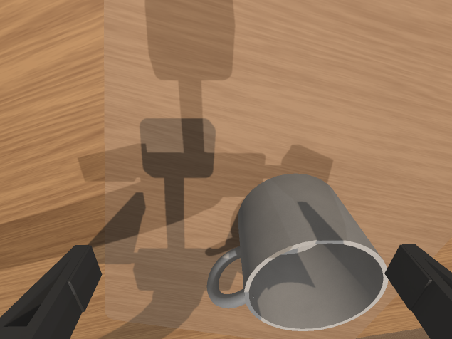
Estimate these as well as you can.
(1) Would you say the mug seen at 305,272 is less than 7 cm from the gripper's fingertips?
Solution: No
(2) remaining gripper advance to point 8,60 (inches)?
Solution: 4.8 in
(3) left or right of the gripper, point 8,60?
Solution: Left
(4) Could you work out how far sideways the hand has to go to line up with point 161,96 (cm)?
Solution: 4.8 cm left
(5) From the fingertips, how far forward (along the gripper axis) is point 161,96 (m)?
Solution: 0.121 m
